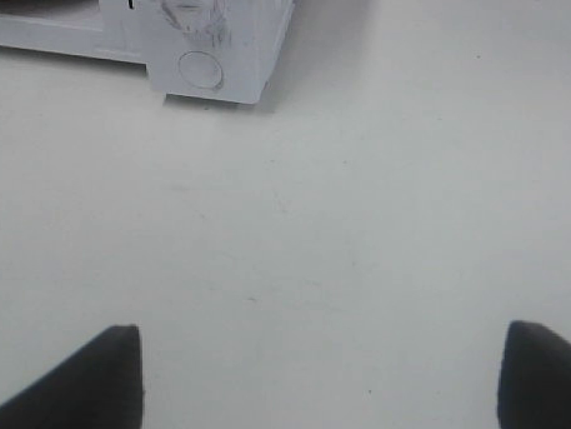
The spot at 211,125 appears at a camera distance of 53 cm.
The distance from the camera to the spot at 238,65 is 49 cm.
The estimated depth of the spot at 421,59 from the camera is 59 cm.
